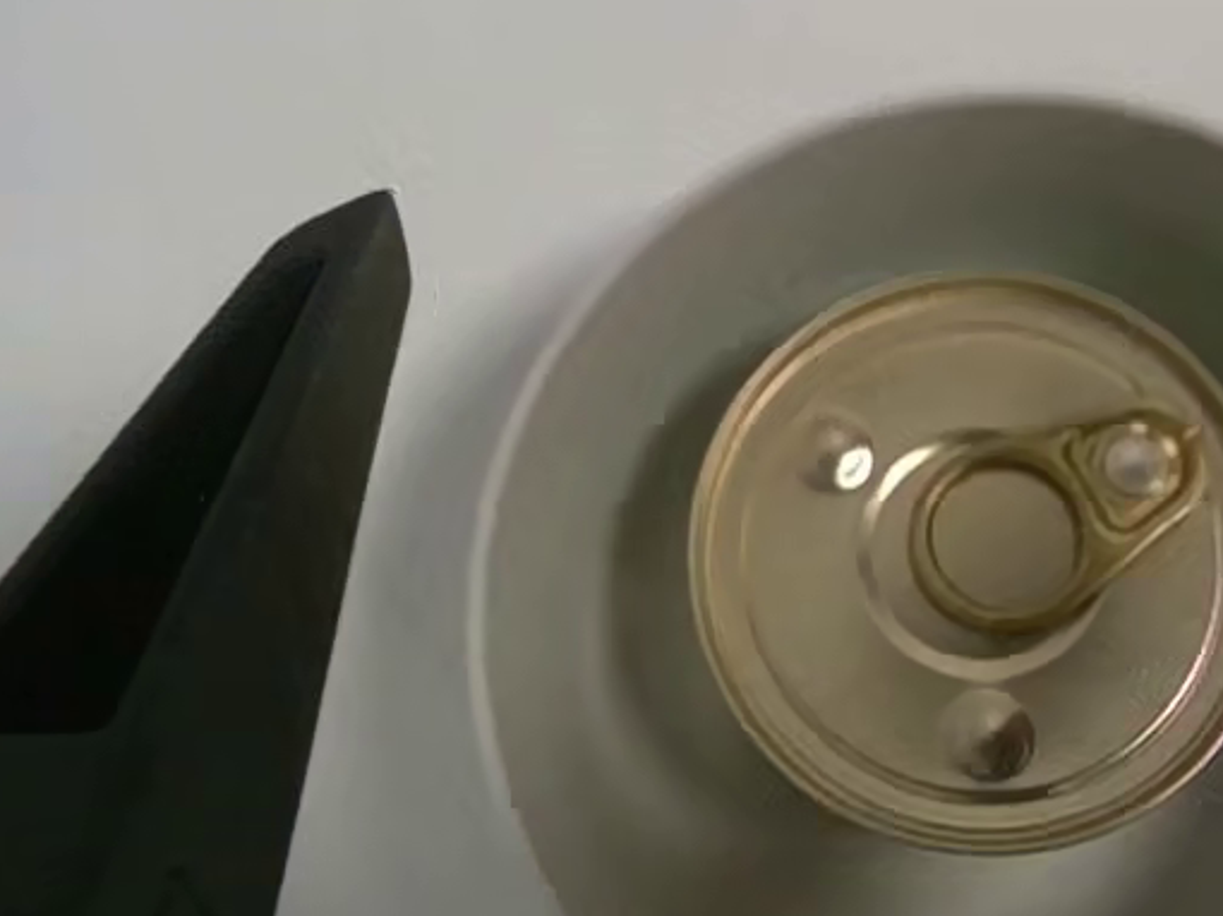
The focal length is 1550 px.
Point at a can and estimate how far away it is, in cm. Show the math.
Position in the image: (981, 502)
Opposite edges: (985, 276), (985, 852)
Apparent span = 852 − 276 = 576 px
Actual span ≈ 7.3 cm
Distance = focal length × actual span / apparent span = 1550 × 7.3 / 576 = 19.6 cm
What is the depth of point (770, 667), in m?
0.19
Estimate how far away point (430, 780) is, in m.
0.23
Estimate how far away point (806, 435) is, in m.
0.20
